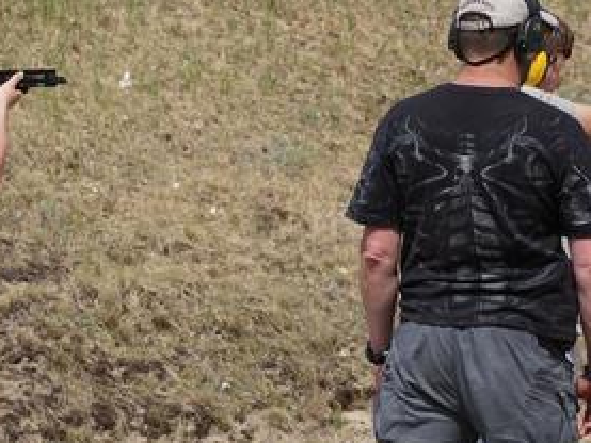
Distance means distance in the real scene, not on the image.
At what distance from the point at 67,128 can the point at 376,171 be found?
2481 centimetres

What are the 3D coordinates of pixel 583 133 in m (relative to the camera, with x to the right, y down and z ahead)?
(0.70, -0.22, 12.51)

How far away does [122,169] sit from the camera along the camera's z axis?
36568mm

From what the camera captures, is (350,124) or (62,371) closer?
(62,371)

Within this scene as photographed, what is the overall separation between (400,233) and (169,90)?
26656 millimetres

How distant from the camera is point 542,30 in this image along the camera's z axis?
1286 cm

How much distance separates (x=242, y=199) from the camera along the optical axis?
3629cm

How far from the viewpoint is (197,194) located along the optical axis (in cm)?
3629

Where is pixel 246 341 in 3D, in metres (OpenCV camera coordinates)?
(-0.31, 0.75, 31.96)

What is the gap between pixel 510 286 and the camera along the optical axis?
12384 millimetres

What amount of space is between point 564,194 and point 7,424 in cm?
1657

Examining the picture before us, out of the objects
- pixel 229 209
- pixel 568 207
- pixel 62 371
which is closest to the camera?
pixel 568 207

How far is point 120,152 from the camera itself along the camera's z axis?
37070 mm

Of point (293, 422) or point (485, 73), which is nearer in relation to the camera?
point (485, 73)

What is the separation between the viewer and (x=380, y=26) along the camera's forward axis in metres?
43.1

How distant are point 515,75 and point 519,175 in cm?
47

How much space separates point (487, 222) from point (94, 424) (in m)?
17.0

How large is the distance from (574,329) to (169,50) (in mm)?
28111

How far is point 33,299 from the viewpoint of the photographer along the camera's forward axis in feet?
104

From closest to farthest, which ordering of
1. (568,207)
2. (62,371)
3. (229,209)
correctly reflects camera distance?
(568,207), (62,371), (229,209)

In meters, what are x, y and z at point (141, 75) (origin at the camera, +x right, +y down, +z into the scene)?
(-1.19, -1.13, 39.58)

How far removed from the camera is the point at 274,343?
32.0m

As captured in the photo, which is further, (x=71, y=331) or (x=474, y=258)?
(x=71, y=331)
